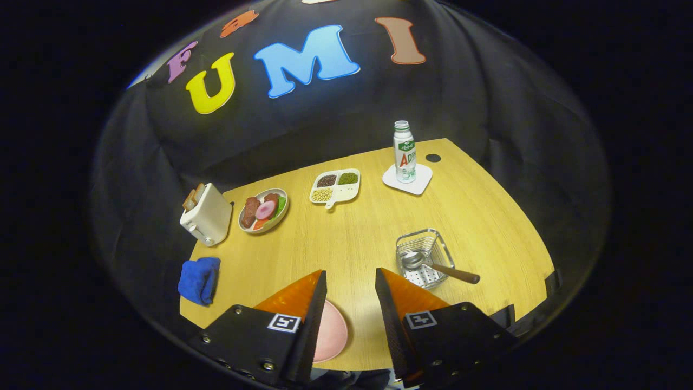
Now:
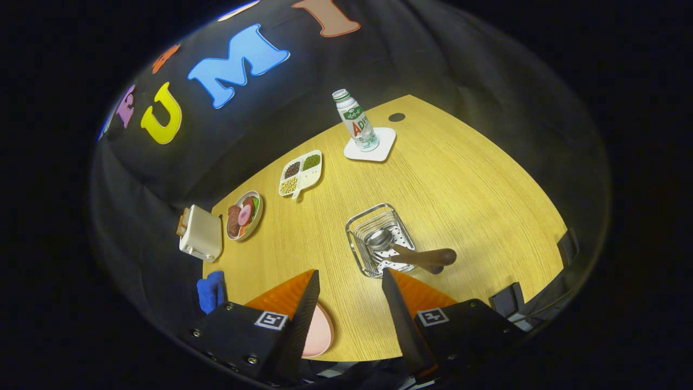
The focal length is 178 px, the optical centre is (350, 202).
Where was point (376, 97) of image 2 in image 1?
[418, 133]
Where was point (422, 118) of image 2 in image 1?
[455, 164]
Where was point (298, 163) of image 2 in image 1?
[333, 176]
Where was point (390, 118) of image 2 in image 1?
[427, 157]
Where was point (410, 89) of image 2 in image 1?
[447, 133]
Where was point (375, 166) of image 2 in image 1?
[410, 198]
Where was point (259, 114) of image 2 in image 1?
[310, 118]
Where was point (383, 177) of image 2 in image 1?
[417, 208]
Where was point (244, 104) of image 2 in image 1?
[299, 103]
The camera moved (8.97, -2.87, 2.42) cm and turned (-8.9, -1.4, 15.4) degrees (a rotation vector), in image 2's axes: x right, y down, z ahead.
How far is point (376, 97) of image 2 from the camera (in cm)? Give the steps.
Same point in image 1: (418, 133)
Lens distortion: too large to triangulate
Depth by eye ~ 55.1 cm
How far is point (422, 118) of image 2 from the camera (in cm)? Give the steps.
Same point in image 1: (455, 164)
Lens distortion: too large to triangulate
Depth by eye ~ 44.0 cm
